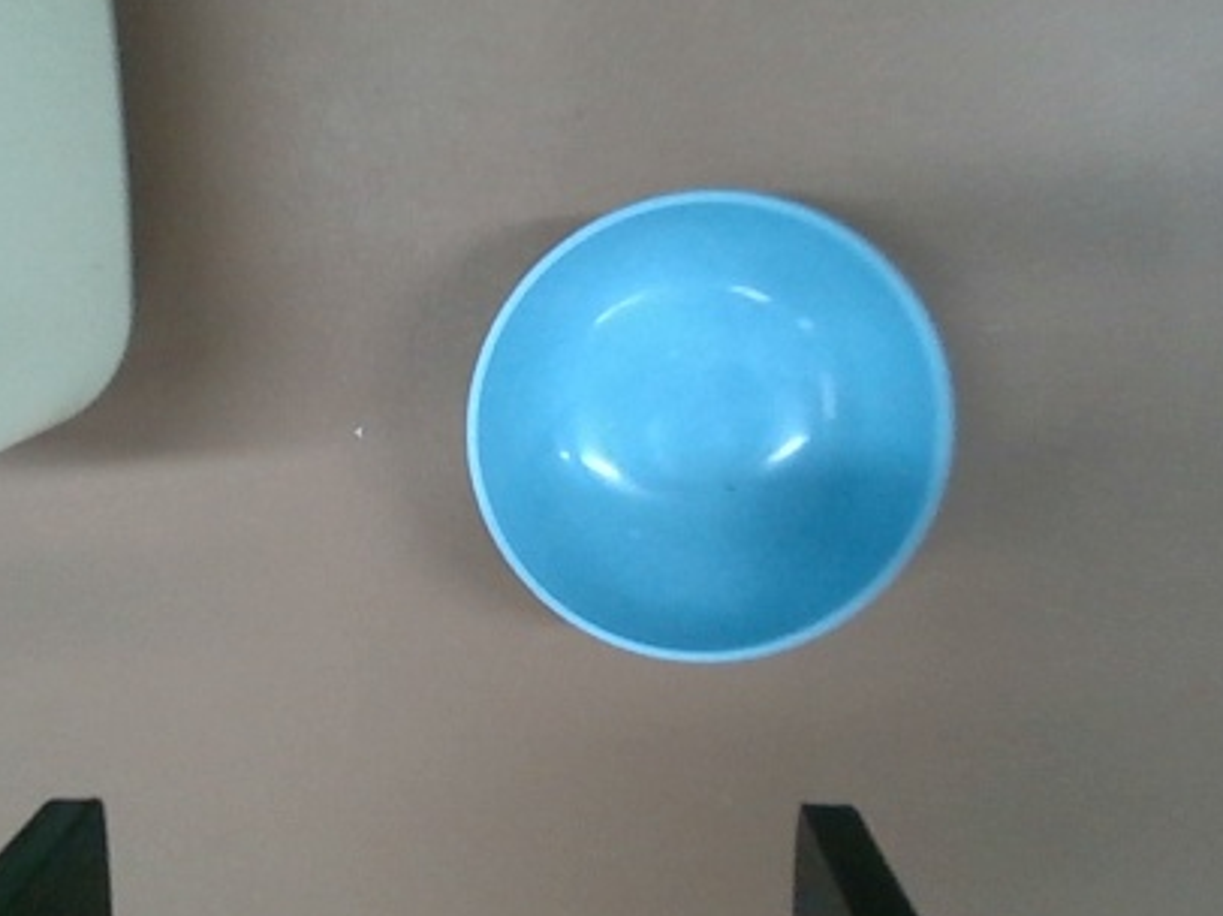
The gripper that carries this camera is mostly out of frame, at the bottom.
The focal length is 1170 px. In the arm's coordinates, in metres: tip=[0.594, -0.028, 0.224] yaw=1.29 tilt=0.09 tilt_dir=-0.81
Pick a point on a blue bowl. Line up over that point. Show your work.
Blue bowl: pixel (712, 390)
Where the gripper would land: (515, 549)
Gap right in the image ≈ 0.060 m
Gap up in the image ≈ 0.041 m
Image right, in the arm's axes = (cos(yaw), sin(yaw)) = (cos(1.29), sin(1.29)) = (0.277, 0.961)
Image up, in the arm's axes = (-sin(yaw), cos(yaw)) = (-0.961, 0.277)
Move = gap right · image right + gap up · image up = 0.060 · (0.277, 0.961) + 0.041 · (-0.961, 0.277) = (-0.023, 0.069) m
New position = tip + move = (0.594, -0.028) + (-0.023, 0.069) = (0.571, 0.041) m
Length of the move = √((-0.023)² + 0.069²) = 0.073 m
Lined up already (within 0.02 m)? 0.073 ≥ 0.02, so no
